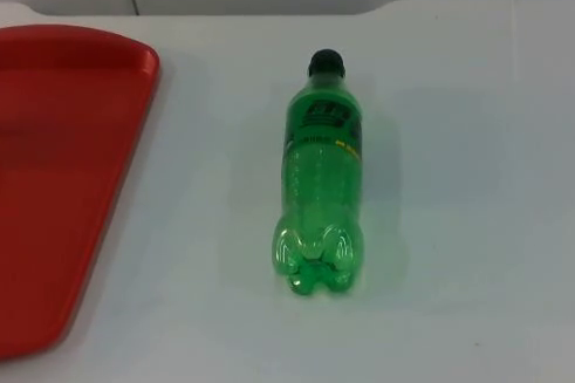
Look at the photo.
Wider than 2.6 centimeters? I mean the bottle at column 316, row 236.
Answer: yes
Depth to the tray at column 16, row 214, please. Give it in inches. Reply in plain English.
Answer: The distance from the camera to the tray at column 16, row 214 is 22.3 inches.
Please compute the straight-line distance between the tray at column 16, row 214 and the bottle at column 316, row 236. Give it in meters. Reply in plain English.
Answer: The tray at column 16, row 214 and the bottle at column 316, row 236 are 0.259 meters apart.
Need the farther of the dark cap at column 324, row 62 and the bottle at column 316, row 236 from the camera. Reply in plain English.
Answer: Depth comparison of the dark cap at column 324, row 62 and the bottle at column 316, row 236: the farther is the dark cap.
